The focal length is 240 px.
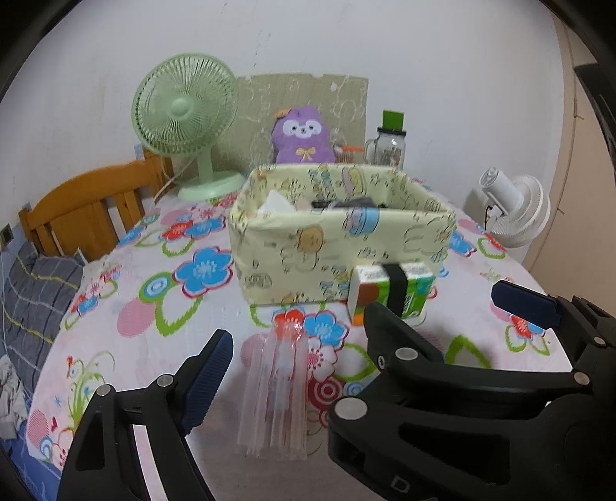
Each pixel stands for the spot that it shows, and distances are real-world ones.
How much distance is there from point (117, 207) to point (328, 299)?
77.6cm

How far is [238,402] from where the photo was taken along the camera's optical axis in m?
0.151

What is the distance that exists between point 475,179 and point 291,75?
0.722m

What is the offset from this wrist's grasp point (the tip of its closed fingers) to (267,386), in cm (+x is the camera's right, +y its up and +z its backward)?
(-3.3, -5.4, -3.2)

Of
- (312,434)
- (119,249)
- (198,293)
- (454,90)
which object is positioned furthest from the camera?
(454,90)

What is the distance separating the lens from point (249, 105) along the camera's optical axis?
1.631ft

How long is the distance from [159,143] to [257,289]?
376 millimetres

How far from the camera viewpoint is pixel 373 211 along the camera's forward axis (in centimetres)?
17.1

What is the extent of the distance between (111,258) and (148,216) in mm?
156

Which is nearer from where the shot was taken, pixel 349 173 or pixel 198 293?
pixel 198 293

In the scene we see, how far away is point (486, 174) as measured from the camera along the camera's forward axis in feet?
1.893

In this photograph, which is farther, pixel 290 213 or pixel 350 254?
pixel 350 254

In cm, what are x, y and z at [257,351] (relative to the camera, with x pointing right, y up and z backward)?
(-4.4, -6.9, -18.8)

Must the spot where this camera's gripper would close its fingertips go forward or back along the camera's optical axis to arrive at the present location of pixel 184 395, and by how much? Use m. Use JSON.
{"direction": "back", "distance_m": 0.064}

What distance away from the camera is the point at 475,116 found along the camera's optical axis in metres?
0.536

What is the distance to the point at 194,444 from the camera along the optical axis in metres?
0.119

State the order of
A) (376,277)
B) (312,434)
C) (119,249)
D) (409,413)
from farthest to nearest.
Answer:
(119,249) > (376,277) > (312,434) > (409,413)

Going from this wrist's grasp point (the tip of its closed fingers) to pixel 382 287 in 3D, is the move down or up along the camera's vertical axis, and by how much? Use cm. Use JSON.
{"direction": "up", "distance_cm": 2.0}

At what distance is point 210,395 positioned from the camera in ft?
0.271

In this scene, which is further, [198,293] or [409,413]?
[198,293]

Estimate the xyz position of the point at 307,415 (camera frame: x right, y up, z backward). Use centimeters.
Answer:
(-0.2, -10.4, -14.6)

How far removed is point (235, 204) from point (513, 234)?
79.4 centimetres

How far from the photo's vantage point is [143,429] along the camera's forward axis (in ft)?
0.387

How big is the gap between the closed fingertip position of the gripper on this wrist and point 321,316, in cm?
9.0

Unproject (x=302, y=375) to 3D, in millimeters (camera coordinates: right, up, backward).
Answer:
(-6, -82, -171)

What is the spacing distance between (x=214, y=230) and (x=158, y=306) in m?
0.165

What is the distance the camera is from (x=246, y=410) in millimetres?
146
